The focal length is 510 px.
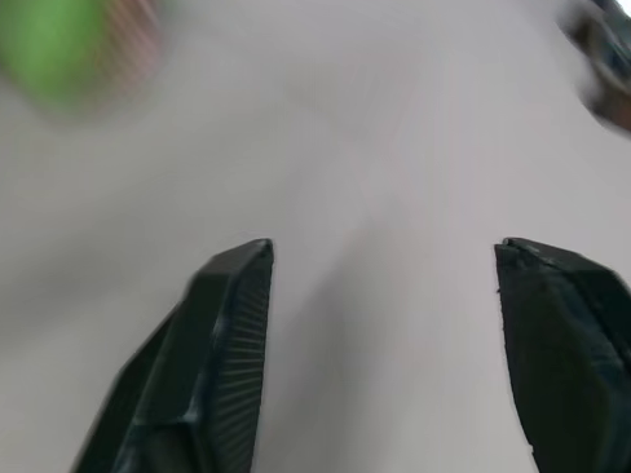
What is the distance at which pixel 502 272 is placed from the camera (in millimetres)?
98

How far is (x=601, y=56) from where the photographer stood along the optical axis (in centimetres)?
39.7

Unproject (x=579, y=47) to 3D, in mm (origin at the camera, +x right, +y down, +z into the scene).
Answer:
(233, -167, 429)

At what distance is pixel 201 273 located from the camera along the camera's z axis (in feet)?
0.258

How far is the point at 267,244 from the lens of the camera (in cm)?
10.0

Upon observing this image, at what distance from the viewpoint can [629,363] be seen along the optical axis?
6.0 centimetres

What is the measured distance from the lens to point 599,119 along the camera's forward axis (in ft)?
1.210

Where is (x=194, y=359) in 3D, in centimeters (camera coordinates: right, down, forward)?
(-1.5, 1.5, 6.5)

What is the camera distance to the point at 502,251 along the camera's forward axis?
9.8 cm

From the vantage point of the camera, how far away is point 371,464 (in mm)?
128

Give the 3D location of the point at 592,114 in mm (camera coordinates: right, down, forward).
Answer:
(209, -92, 369)

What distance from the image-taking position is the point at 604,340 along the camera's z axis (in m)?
0.064
